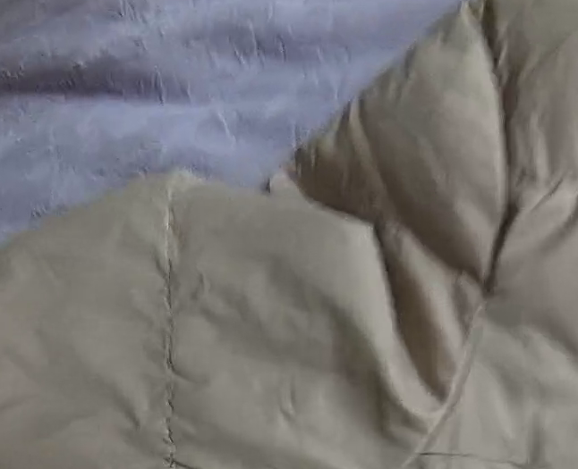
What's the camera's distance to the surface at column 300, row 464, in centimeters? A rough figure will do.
12
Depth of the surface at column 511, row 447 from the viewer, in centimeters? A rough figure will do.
11
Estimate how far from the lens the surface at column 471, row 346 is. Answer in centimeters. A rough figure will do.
13
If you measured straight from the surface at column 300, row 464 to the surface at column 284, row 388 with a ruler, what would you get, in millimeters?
20
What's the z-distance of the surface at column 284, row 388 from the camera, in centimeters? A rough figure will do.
13
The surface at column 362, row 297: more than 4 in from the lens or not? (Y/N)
Y.
